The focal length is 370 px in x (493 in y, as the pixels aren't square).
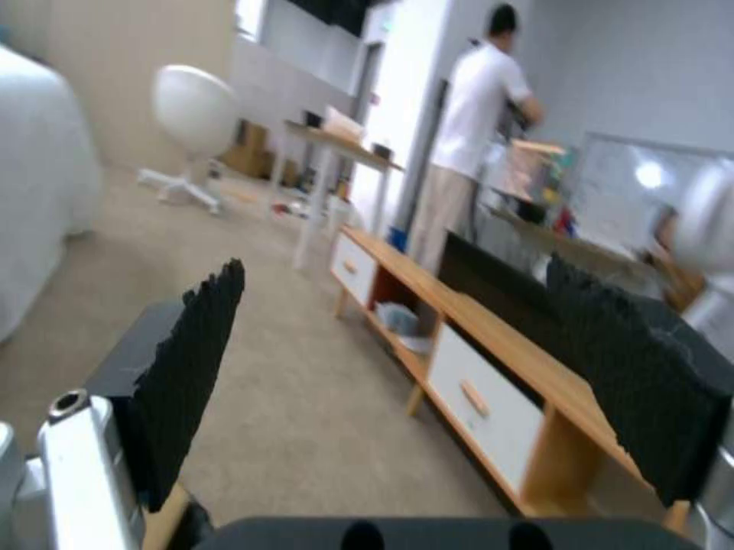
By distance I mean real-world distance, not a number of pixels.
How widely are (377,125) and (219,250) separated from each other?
8.350ft

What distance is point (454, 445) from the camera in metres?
1.411

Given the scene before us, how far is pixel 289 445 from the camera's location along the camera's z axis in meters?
1.092

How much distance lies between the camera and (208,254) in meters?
2.152

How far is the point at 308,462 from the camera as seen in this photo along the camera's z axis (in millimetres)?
1068

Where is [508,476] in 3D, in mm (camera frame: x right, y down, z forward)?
(385, 415, 1011)

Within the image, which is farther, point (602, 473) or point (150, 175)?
point (150, 175)

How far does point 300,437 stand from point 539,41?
179.06 inches

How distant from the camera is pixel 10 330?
39.35 inches

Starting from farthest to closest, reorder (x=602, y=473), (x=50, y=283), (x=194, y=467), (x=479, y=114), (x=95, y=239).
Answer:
(x=479, y=114) > (x=95, y=239) > (x=50, y=283) > (x=602, y=473) > (x=194, y=467)

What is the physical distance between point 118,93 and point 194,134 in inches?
28.94

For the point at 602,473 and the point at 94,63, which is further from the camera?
the point at 94,63

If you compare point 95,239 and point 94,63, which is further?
point 94,63

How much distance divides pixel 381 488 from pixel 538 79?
14.504 ft

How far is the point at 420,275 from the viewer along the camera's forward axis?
1.720m

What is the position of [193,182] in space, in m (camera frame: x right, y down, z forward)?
(-1.460, -0.581, 3.116)

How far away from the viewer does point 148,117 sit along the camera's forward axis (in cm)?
298.3

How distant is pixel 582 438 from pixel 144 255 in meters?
1.892

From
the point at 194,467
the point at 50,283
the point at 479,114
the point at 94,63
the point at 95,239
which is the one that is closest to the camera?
the point at 194,467

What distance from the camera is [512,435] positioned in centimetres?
102.4

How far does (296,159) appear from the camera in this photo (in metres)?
5.716

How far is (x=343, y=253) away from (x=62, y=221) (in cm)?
121.4

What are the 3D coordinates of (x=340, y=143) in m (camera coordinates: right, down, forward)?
(-0.176, -0.656, 2.478)
